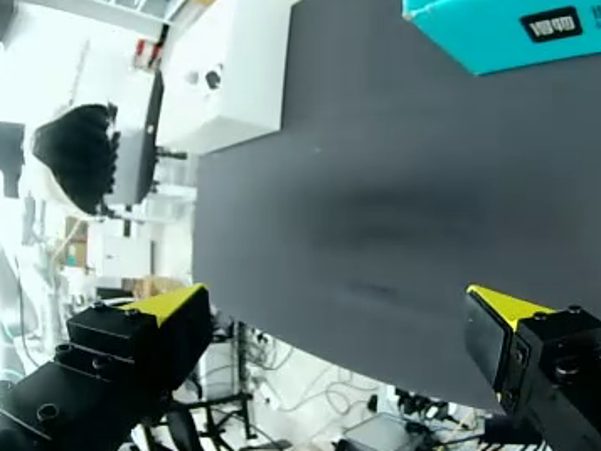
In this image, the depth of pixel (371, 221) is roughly 19.6 inches.
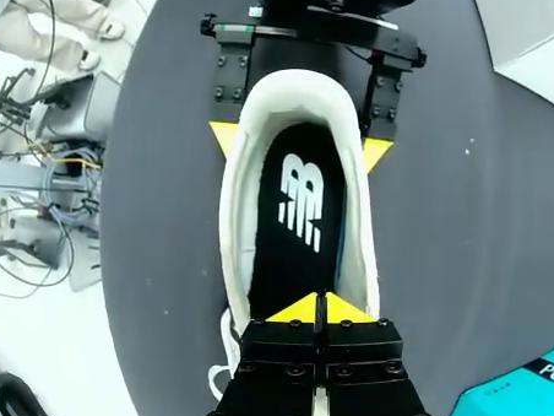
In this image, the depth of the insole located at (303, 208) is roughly 6.5 inches.
